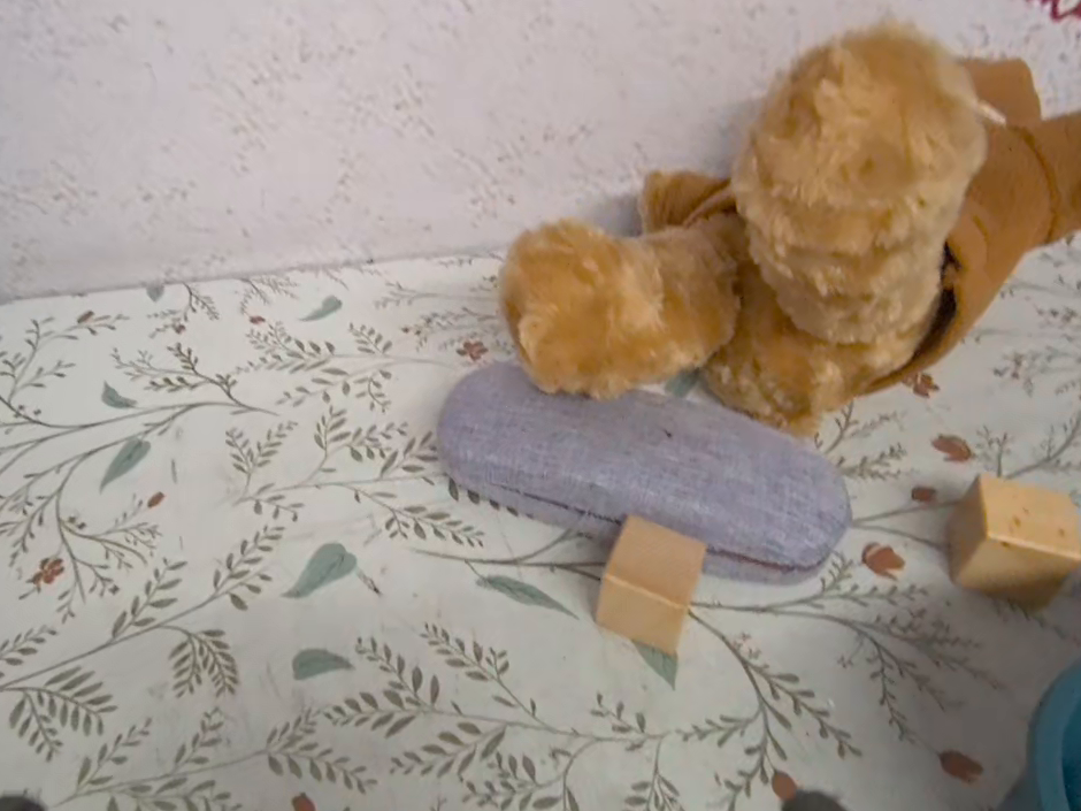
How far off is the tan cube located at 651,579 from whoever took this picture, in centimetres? 26
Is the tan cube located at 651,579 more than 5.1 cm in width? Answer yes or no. no
